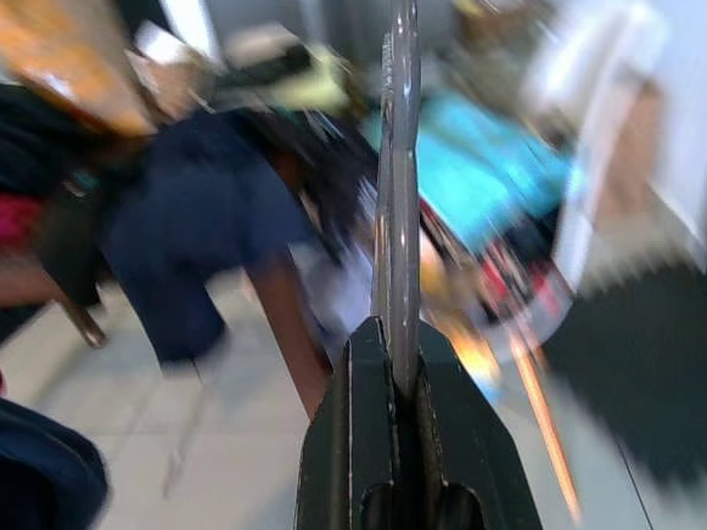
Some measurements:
Q1. distance from camera to the surface at <162, 49>?
A. 10.3 in
B. 20.4 in
C. 80.4 in
D. 40.5 in
A1. D. 40.5 in

Q2. What's the camera depth reading for the surface at <39, 101>?
A. 71.3 in
B. 35.8 in
A2. B. 35.8 in

Q3. Identify the one closer to the camera: the surface at <51, 22> or the surface at <259, 209>.
A. the surface at <259, 209>
B. the surface at <51, 22>
A3. A. the surface at <259, 209>

Q4. What depth would a depth sensor at the camera report for the surface at <634, 456>?
A. 70.0 in
B. 215.2 in
C. 39.9 in
D. 122.7 in
A4. C. 39.9 in

Q5. So how far away from us is the surface at <41, 34> in this picture?
A. 75.1 in
B. 22.9 in
C. 34.0 in
D. 50.5 in
A5. C. 34.0 in

Q6. Guess how far the surface at <400, 402> is from the lens.
A. 3.1 in
B. 6.7 in
A6. A. 3.1 in

Q7. Can you estimate how far the surface at <51, 22> is from the surface at <41, 34> in inches?
A7. 1.1 in

